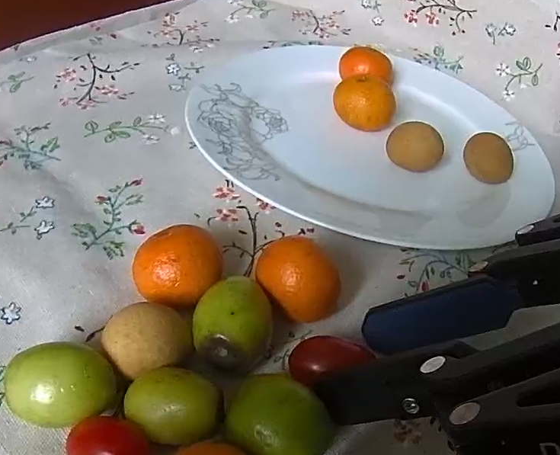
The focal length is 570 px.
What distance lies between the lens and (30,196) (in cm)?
25.1

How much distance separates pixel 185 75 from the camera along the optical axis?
1.163ft

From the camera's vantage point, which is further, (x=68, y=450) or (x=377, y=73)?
(x=377, y=73)

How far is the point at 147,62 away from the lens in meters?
0.351

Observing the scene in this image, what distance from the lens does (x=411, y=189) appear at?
0.281 meters

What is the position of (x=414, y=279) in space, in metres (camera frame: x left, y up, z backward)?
(-0.057, -0.020, -0.236)

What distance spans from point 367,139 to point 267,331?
160 millimetres

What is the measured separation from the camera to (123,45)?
383 millimetres

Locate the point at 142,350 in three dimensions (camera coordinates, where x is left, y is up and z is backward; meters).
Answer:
(0.043, -0.038, -0.173)

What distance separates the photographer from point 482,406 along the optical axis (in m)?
0.111

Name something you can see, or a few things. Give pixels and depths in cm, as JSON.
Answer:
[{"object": "white plate", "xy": [299, 193], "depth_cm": 25.4}, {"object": "cherry tomato", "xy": [108, 448], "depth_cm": 14.6}]

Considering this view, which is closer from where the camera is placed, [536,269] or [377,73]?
[536,269]

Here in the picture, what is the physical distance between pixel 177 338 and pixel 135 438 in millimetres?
38

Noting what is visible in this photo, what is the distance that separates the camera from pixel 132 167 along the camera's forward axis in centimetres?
27.7

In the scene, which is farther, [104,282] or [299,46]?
[299,46]

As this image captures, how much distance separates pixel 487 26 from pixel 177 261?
1.054 ft

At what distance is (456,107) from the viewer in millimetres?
353

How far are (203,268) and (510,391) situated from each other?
0.392 ft
